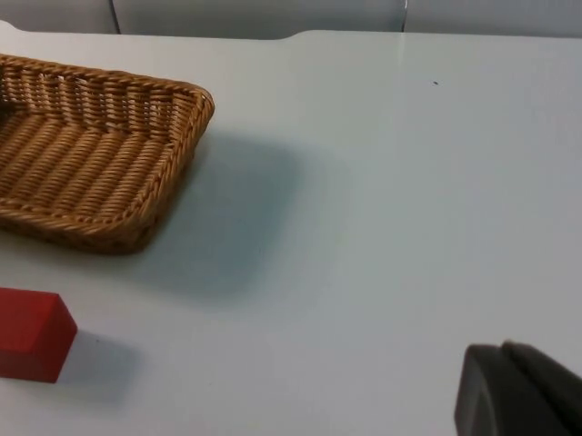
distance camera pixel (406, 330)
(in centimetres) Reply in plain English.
About 44.8 cm.
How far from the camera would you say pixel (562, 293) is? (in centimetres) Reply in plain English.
The depth is 47.0 cm.
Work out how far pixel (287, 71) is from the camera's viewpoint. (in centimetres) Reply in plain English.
Looks like 69.4 cm.
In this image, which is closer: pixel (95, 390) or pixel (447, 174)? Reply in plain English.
I'd say pixel (95, 390).
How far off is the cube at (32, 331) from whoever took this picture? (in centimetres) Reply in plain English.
Estimated at 38.9 cm.
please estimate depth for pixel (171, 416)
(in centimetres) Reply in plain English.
Around 40.2 cm.
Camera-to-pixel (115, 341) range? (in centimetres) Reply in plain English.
44.2 cm or so.
